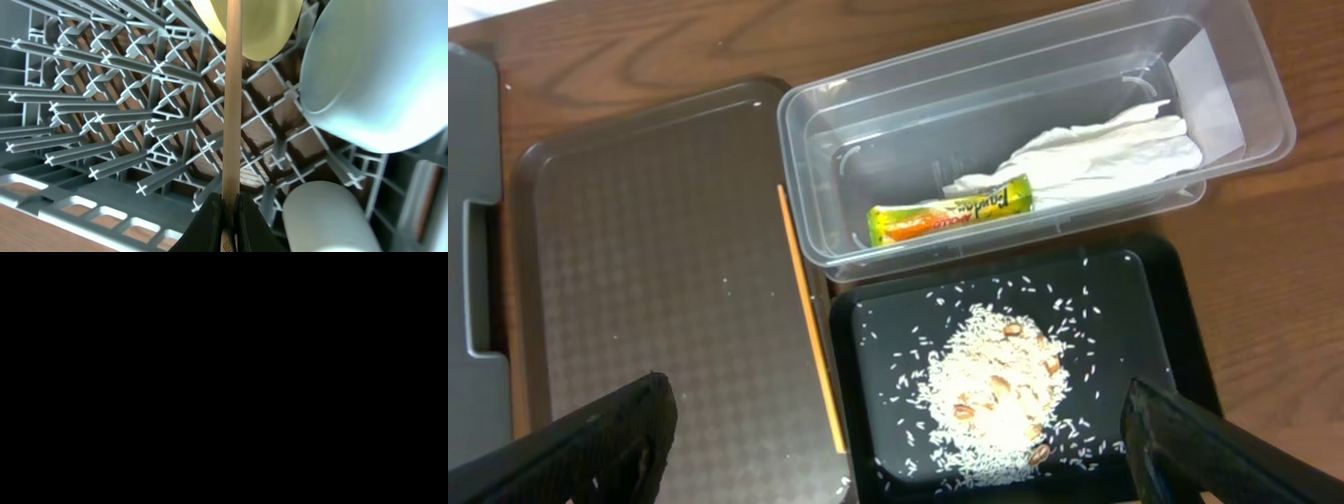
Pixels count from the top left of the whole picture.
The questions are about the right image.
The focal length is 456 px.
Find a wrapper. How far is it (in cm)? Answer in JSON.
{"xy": [954, 217], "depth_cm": 36.5}
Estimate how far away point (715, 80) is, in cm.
44.6
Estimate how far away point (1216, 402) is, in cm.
33.3
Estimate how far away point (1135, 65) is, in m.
0.375
